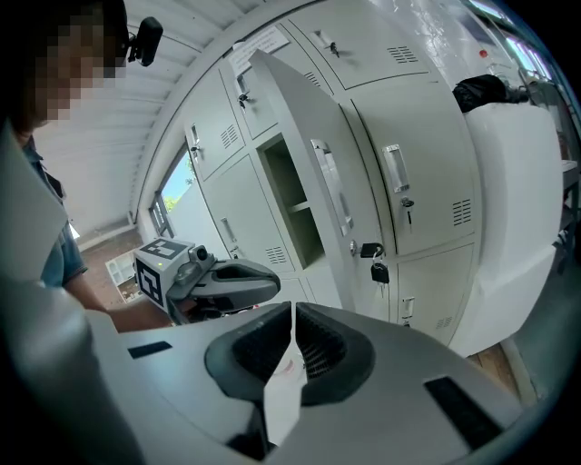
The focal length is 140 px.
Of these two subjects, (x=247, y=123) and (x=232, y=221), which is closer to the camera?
(x=247, y=123)

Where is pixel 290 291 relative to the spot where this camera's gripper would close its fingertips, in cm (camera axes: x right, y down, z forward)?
(0.2, 18.9, 42.0)

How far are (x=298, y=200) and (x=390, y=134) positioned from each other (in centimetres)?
33.6

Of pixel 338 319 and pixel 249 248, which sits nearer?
pixel 338 319

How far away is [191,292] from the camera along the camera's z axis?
133 mm

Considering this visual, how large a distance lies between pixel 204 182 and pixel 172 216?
240.1 cm

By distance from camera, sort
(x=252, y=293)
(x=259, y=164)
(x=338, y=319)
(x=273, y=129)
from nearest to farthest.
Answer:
(x=338, y=319) < (x=252, y=293) < (x=273, y=129) < (x=259, y=164)

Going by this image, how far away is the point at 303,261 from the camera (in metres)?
0.469

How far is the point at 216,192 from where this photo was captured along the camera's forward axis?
19.45 inches

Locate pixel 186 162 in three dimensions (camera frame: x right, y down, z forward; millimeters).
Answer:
(-1506, -1000, 1541)

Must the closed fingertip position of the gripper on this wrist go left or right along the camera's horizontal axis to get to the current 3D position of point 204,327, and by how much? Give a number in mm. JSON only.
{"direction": "left", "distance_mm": 39}

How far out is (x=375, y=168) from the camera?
0.940 ft

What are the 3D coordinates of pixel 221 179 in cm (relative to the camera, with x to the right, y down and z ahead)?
(-26.5, -19.9, 46.5)

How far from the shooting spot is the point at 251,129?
363 millimetres

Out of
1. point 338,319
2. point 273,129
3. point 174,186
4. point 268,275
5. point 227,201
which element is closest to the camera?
point 338,319

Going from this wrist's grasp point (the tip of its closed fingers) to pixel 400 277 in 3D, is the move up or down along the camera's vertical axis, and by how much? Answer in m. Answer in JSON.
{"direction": "down", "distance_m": 0.086}

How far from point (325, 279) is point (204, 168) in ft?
2.096

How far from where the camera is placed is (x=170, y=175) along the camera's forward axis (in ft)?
5.831

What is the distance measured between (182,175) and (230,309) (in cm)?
241.2

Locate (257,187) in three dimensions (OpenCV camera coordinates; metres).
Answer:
(-0.112, -0.144, 0.423)

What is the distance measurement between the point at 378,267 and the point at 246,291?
157 mm

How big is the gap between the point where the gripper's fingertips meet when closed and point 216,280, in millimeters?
105

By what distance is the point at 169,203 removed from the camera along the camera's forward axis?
2.036 meters

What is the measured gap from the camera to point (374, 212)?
31.0cm

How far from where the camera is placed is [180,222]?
1.985 metres

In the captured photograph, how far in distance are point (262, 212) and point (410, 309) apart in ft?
2.070

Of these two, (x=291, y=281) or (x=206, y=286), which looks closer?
(x=206, y=286)
